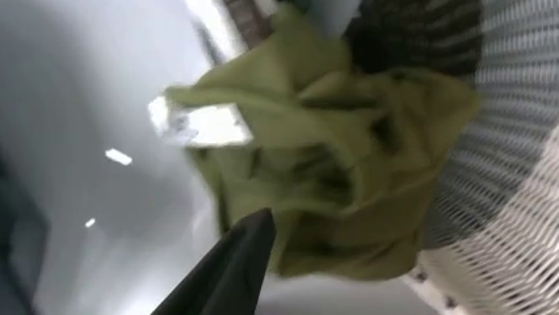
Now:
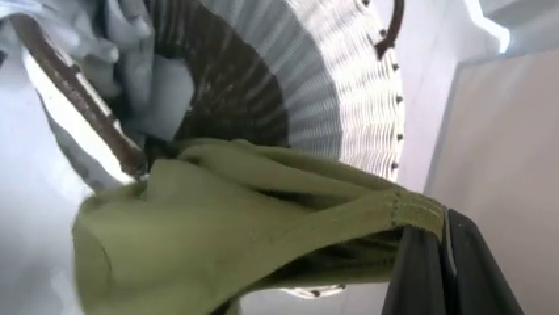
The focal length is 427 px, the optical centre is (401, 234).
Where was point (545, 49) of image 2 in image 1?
out of view
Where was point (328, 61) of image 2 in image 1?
out of view
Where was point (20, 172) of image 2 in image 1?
[161, 68]
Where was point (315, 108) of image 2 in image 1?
[533, 38]
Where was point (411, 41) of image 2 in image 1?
out of view
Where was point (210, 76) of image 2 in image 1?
out of view
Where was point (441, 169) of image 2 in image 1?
out of view
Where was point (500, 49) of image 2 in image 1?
out of view
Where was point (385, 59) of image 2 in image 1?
out of view
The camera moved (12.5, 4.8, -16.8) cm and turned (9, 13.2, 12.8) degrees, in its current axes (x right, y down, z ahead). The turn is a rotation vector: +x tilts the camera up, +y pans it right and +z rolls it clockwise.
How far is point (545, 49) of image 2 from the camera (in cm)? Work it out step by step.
Same point in image 1: out of view, so can't triangulate
Depth by eye ≈ 111.9 cm
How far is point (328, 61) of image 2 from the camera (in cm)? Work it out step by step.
Same point in image 1: out of view, so can't triangulate
Depth by eye ≈ 59.7 cm
